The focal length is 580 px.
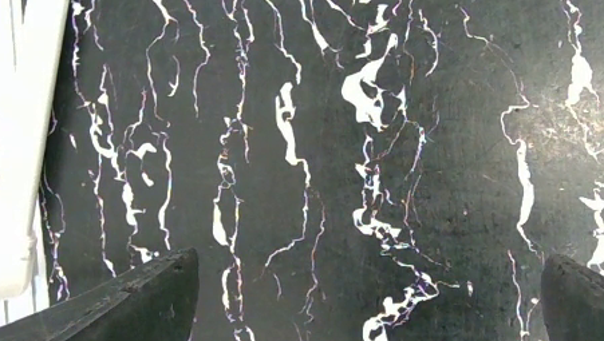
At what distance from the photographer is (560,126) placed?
1.014 feet

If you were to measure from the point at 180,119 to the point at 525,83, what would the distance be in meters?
0.226

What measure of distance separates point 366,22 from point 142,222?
20.5cm

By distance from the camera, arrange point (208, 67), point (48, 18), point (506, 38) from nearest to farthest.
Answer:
point (506, 38) < point (208, 67) < point (48, 18)

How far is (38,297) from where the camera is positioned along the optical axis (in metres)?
0.449

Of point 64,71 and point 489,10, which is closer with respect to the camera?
point 489,10

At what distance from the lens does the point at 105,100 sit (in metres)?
0.431

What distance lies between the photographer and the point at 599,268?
29.9cm

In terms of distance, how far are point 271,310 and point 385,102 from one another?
152 mm

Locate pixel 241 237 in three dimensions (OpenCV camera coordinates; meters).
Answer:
(-0.038, 0.044, 0.386)

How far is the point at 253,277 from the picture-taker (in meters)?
0.382

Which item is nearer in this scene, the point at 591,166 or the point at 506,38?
the point at 591,166

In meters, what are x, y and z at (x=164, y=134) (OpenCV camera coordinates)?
(-0.092, -0.024, 0.411)

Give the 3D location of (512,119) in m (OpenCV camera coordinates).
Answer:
(0.120, -0.029, 0.320)

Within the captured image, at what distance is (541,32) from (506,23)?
0.020 m

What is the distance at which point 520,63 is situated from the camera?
319 mm

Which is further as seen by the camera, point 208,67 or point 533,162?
point 208,67

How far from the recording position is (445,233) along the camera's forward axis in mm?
333

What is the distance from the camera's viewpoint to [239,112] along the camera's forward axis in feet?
1.275

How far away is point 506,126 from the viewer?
1.053ft

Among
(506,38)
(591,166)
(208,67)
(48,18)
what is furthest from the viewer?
(48,18)

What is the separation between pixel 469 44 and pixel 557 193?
10.0 cm

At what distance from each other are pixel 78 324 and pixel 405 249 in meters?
0.265
